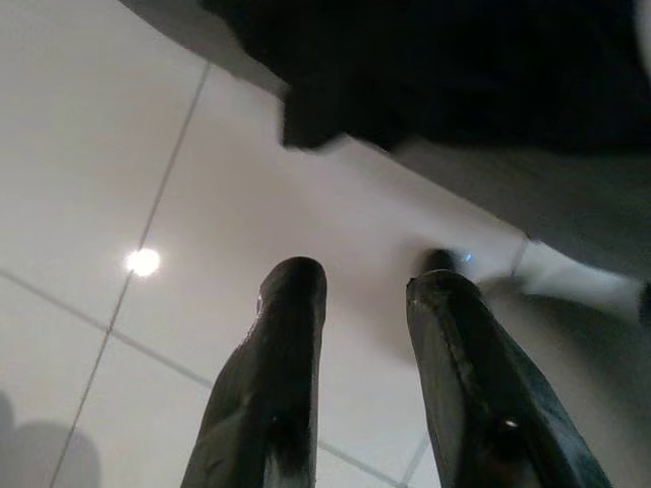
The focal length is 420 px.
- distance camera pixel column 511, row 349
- 6.9 cm, roughly.
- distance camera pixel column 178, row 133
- 66.4 cm, roughly.
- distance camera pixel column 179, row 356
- 71.4 cm, roughly.
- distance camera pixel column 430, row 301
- 8.3 cm, roughly.
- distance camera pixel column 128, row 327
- 73.0 cm, roughly.
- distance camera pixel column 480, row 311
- 7.7 cm, roughly.
